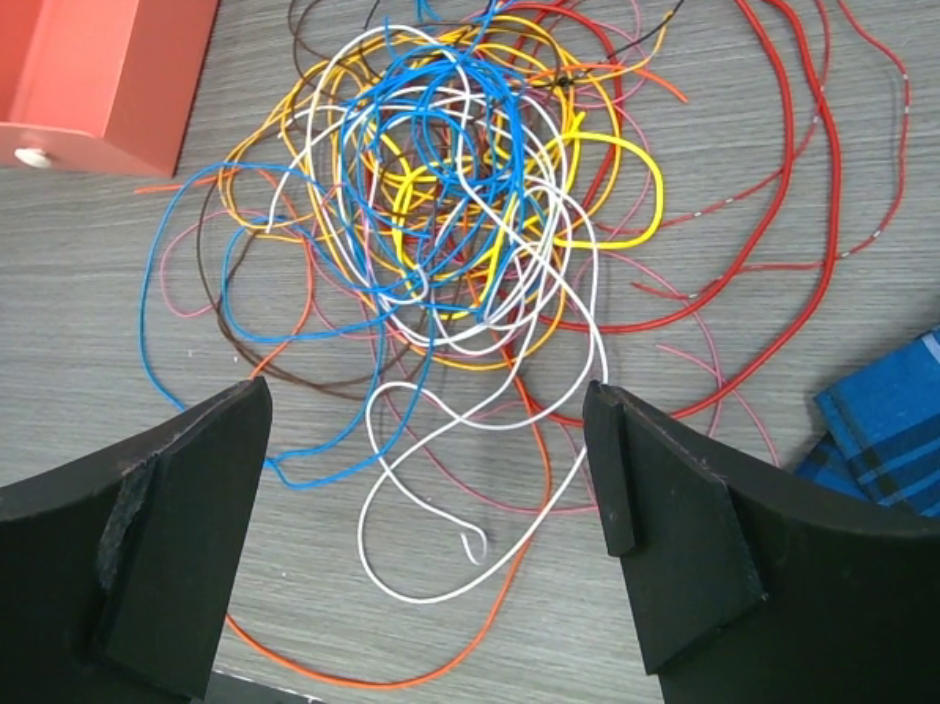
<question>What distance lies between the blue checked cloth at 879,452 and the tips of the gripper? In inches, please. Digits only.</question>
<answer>7.4</answer>
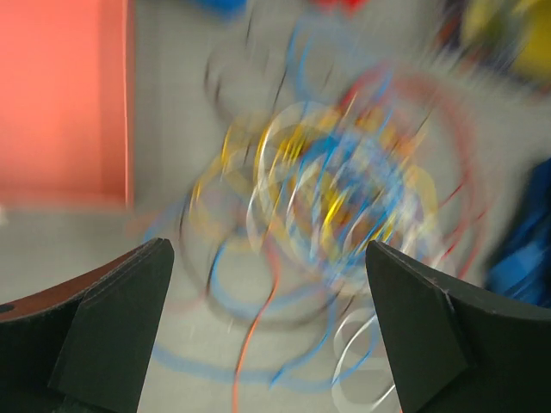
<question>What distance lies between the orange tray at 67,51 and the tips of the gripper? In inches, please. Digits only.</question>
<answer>10.2</answer>
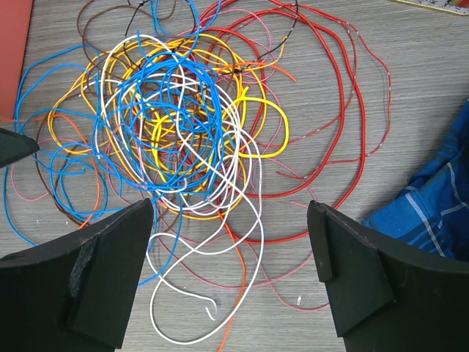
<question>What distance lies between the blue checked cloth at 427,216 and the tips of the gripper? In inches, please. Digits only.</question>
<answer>7.1</answer>
